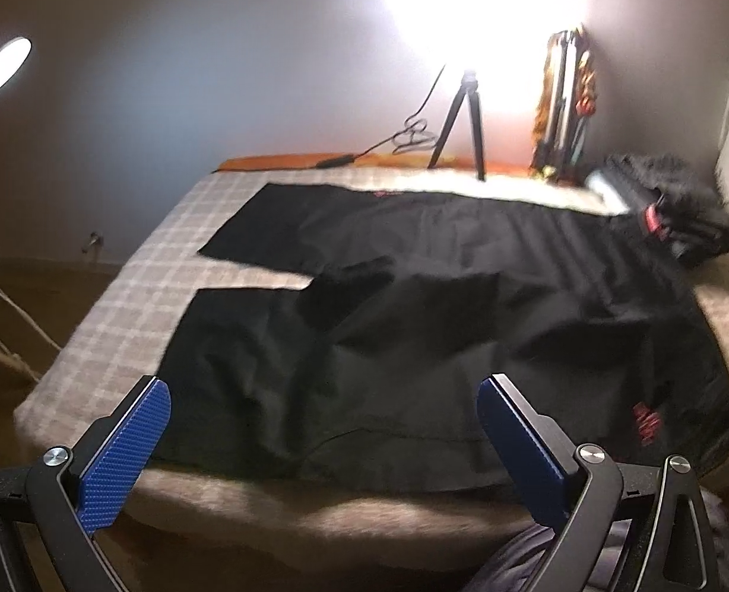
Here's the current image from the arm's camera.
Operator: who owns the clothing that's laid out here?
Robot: can't tell from the photo
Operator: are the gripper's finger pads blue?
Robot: yes, they're blue
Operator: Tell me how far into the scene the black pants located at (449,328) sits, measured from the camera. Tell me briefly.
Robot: The black pants located at (449,328) sits 311 mm from the camera.
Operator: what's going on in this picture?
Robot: a gripper with two blue-padded fingers is in front of a black pair of shorts or pants spread out on a checked bed cover, with a bright light and a tripod at the back.
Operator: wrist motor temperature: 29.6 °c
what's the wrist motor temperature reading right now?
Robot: 29.6 °c
